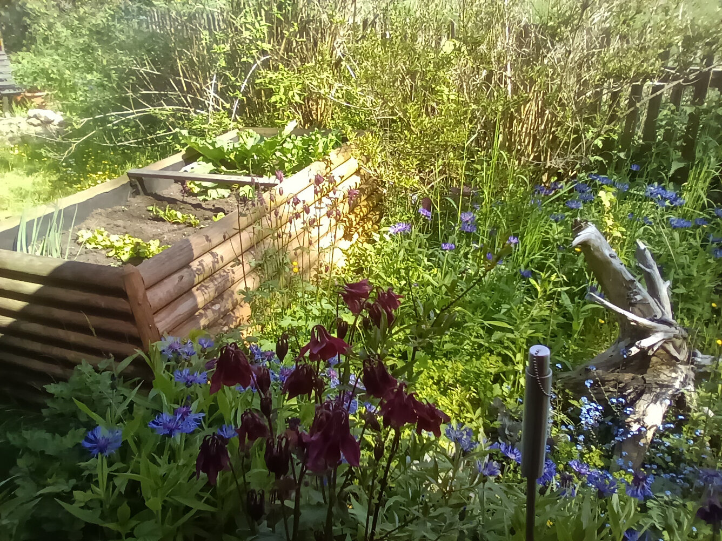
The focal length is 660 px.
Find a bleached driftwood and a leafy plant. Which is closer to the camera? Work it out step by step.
Bleached driftwood: at (637, 345), depth ≈ 198.7 cm
Leafy plant: at (120, 244), depth ≈ 265.9 cm
Compare the depths: 198.7 < 265.9
Closer to the camera: bleached driftwood
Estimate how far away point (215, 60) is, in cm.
366.8
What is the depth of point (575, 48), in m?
2.67
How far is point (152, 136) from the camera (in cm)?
356.4
